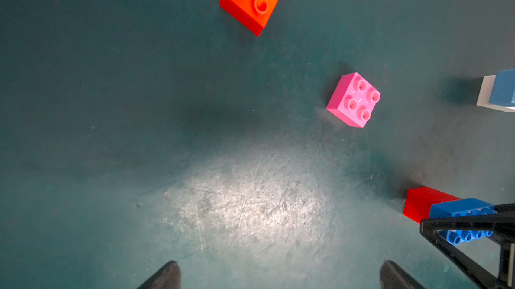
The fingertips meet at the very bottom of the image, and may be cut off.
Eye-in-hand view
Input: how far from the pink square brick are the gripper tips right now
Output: Approx. 0.138 metres.
